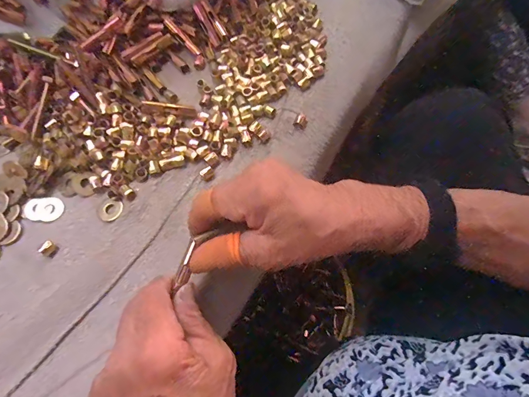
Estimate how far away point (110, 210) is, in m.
0.27
